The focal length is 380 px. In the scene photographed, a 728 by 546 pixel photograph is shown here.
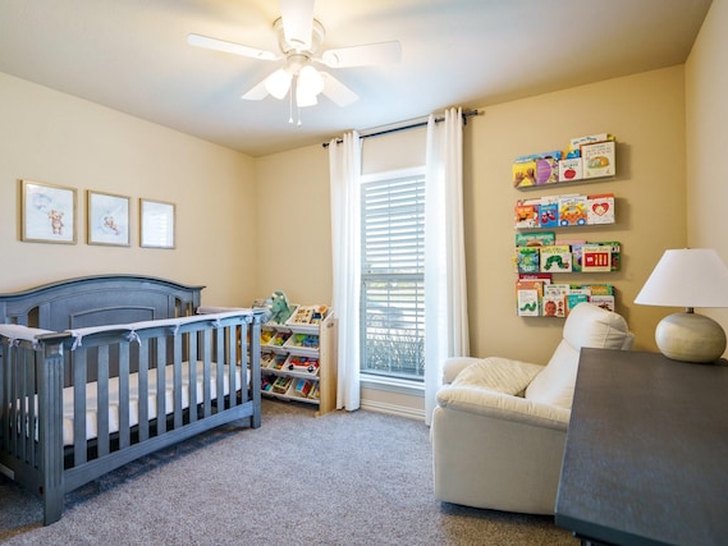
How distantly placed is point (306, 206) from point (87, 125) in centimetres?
176

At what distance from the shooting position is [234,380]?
2789 millimetres

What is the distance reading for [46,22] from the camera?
6.10 ft

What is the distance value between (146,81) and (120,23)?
22.8 inches

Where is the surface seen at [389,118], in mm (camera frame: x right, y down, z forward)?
(206, -1241, 3072)

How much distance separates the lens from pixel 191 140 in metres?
3.40

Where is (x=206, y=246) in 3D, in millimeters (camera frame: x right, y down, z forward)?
(-1451, -248, 3540)

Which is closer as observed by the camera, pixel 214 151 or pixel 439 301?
pixel 439 301

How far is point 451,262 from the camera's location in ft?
9.46

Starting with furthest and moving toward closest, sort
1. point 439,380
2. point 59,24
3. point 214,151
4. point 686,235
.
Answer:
1. point 214,151
2. point 439,380
3. point 686,235
4. point 59,24

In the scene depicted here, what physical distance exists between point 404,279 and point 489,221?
2.72 feet

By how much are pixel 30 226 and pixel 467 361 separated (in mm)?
2933

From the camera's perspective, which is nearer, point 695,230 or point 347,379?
point 695,230

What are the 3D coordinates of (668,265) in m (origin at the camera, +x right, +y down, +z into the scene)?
(1.23, -0.03, 1.54)

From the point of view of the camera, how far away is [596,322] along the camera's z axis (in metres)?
1.83

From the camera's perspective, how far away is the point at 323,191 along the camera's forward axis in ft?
11.8

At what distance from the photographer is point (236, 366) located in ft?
9.24

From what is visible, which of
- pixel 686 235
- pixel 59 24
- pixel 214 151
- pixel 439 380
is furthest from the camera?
pixel 214 151

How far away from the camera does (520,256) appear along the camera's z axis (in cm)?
265

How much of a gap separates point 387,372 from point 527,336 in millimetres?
1216

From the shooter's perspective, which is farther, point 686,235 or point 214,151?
point 214,151

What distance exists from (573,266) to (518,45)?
1378 millimetres

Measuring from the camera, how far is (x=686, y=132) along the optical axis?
2273 mm
